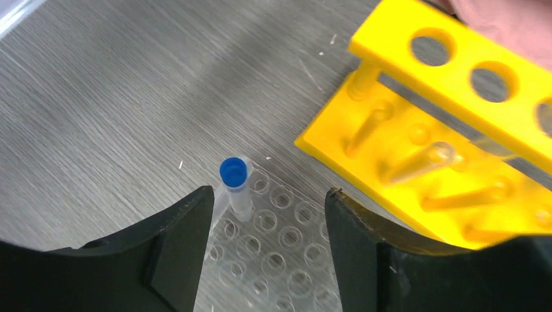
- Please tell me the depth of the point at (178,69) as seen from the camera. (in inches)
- I'd estimate 9.6in.
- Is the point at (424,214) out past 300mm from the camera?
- no
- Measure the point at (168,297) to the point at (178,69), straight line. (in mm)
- About 204mm.
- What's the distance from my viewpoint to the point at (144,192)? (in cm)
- 22.0cm.
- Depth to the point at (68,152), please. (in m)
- It's roughly 0.232m from the lens.
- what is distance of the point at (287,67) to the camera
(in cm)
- Close to 23.9cm.
